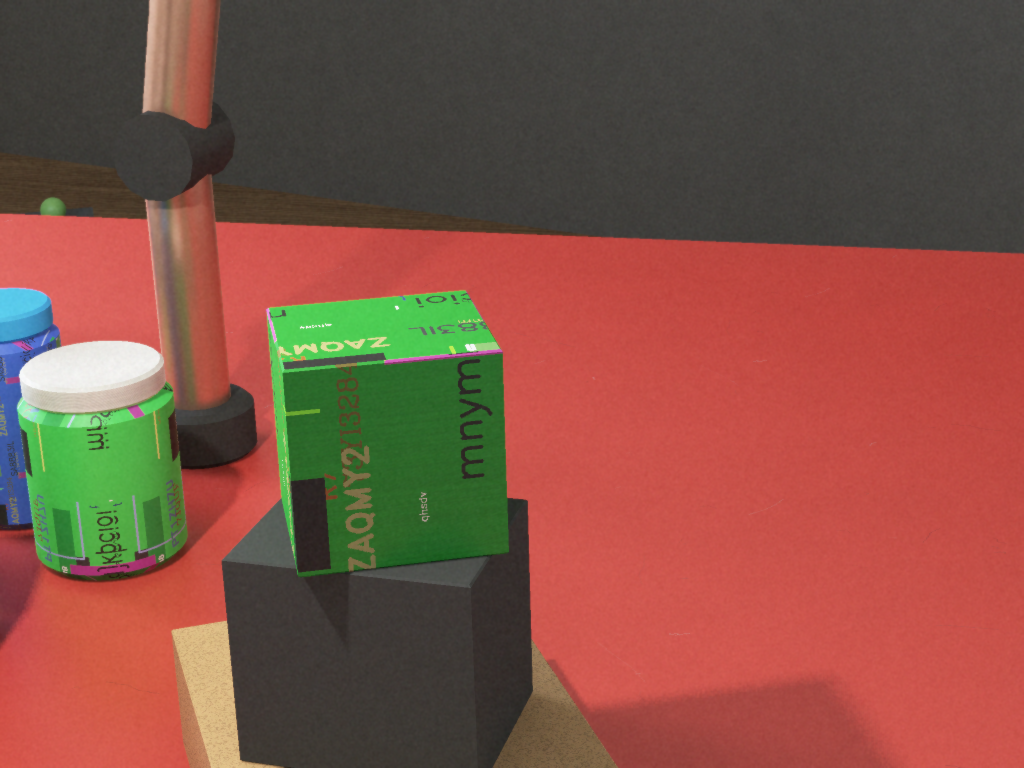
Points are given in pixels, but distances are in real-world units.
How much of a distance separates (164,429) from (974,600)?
0.434 meters

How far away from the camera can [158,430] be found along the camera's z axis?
0.973 m

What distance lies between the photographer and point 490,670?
2.250 ft

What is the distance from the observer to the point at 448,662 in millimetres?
666

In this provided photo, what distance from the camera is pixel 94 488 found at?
96.1 cm

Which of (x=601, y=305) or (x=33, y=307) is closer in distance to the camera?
(x=33, y=307)

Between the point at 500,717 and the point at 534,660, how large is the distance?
0.074 m

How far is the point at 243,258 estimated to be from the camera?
153.6cm

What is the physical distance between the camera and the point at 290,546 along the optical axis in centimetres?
68.6

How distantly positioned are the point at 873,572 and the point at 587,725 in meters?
0.295

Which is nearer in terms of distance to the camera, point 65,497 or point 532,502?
point 65,497

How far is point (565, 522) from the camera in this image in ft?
3.408

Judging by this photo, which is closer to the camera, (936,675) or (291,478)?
(291,478)

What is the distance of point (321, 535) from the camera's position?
2.154 feet

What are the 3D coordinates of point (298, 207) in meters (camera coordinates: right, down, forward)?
(-0.589, -0.487, 5.038)

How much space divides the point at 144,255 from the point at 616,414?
0.541m

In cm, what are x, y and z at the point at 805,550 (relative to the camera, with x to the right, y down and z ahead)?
(16.0, 9.1, 99.8)
